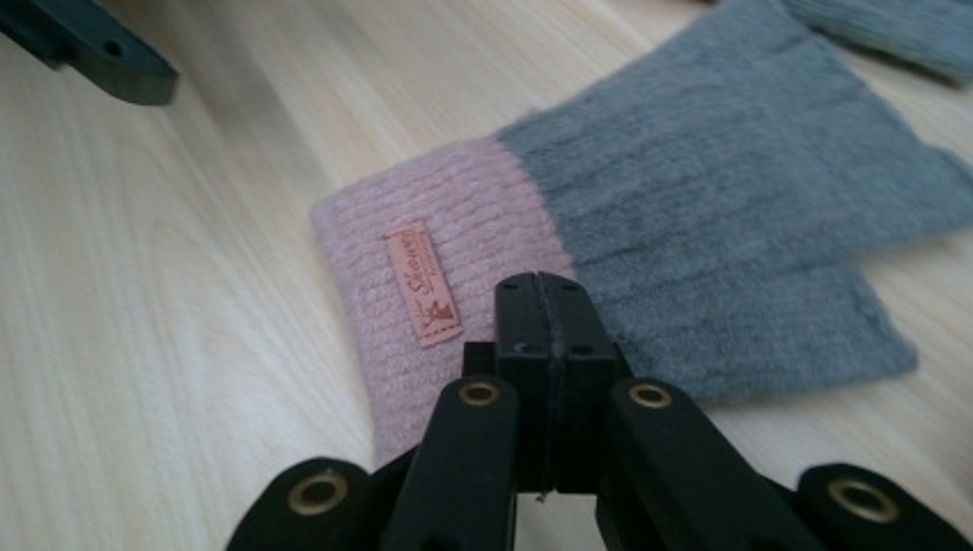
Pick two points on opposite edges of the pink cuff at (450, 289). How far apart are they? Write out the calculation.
True span ≈ 5.7 cm
Opposite edges: (354, 330), (561, 242)
Span in pixels = √((561 − 354)² + (330 − 242)²) = 225 px
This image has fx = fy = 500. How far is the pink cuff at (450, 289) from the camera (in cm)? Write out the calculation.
Distance = focal length × true span ÷ span in pixels = 500 × 5.7 ÷ 225 = 12.7 cm
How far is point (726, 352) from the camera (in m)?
0.10
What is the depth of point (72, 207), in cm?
15.5
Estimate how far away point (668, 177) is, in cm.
11.7
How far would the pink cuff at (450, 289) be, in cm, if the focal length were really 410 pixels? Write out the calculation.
Distance = focal length × true span ÷ span in pixels = 410 × 5.7 ÷ 225 = 10.4 cm
